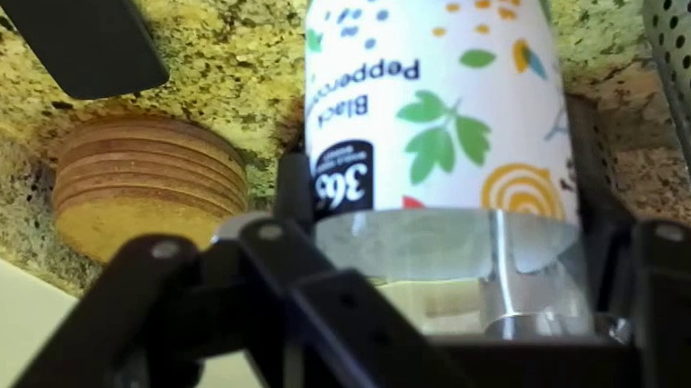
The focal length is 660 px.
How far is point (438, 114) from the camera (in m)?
0.134
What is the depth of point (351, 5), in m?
0.154
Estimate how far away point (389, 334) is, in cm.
8.8
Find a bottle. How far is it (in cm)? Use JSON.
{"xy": [437, 140], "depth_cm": 13.2}
